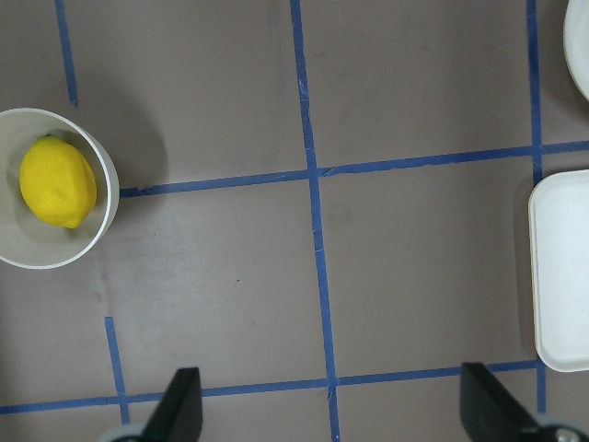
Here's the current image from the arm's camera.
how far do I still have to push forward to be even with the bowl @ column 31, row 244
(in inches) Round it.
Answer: Around 11in
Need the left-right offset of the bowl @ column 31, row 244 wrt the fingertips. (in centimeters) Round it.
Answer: Left by 28cm
